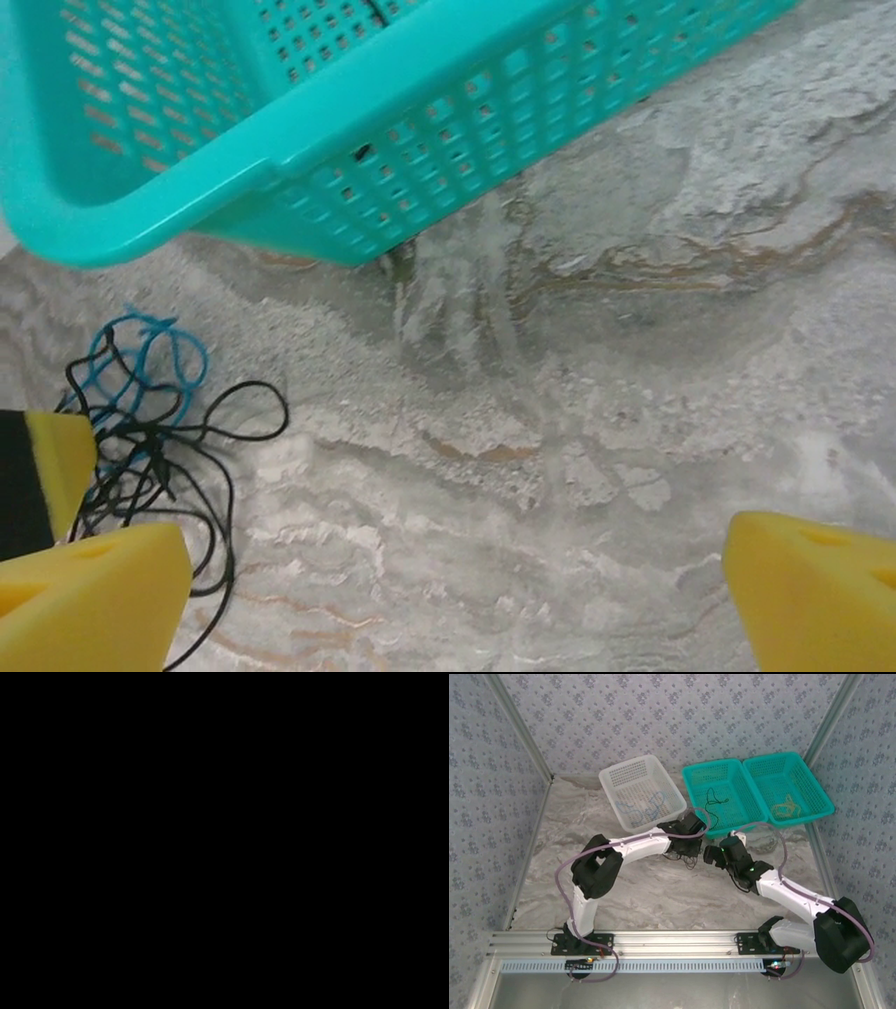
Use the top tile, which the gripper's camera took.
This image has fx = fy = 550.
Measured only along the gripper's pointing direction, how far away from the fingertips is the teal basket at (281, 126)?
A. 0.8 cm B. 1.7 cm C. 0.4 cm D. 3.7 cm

D

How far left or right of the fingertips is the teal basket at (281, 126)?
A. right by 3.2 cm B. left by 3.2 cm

B

